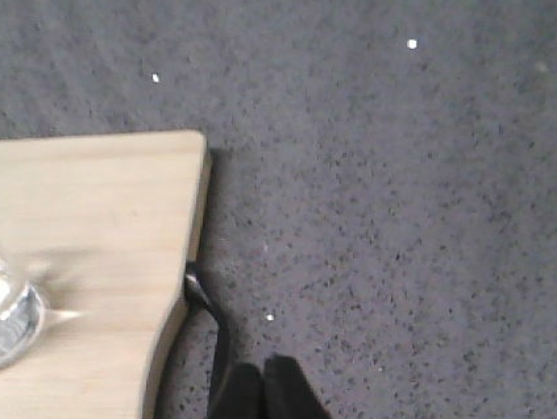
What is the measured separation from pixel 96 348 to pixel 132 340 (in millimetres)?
14

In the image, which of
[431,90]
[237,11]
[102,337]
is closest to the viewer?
[102,337]

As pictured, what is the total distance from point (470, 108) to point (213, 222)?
0.476 ft

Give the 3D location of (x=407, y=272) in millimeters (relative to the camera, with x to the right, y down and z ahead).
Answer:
(55, 27, 276)

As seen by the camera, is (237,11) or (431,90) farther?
(237,11)

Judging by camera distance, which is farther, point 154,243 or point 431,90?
point 431,90

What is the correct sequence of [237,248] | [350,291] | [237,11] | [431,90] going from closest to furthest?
1. [350,291]
2. [237,248]
3. [431,90]
4. [237,11]

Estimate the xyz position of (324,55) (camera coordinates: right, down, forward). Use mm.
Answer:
(27, -89, 382)

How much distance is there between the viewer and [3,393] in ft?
0.796

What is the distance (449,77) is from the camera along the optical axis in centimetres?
35.6

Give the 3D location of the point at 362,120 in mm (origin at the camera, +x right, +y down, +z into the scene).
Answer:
(44, -47, 342)

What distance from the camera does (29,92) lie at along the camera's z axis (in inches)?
15.48

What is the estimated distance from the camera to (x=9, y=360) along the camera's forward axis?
0.813 ft

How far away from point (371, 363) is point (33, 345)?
0.134 meters

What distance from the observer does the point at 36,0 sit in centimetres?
46.5

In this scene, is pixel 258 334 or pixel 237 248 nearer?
pixel 258 334

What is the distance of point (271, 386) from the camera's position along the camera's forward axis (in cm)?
10.1

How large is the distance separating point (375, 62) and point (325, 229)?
0.124 m

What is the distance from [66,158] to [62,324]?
97 mm

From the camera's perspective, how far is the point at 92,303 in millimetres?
262

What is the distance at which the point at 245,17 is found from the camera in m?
0.418

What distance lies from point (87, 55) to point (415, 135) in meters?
0.216

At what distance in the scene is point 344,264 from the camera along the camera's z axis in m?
0.282
